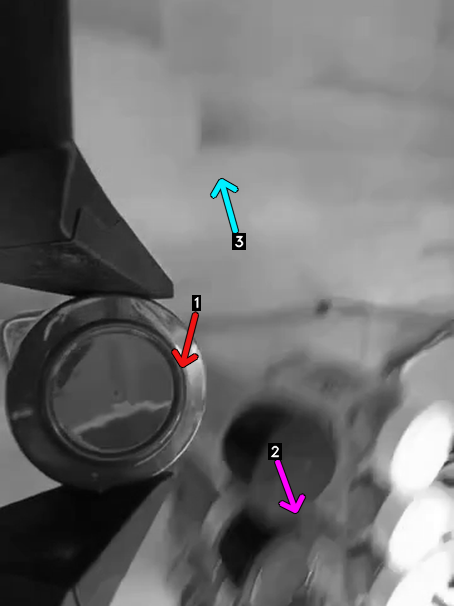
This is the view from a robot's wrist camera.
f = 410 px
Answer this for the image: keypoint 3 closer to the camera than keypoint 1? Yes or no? No
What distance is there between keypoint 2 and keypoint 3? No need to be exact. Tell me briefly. Keypoint 2 and keypoint 3 sit about 22 cm from each other.
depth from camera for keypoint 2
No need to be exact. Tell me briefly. The depth at keypoint 2 is 15 cm.
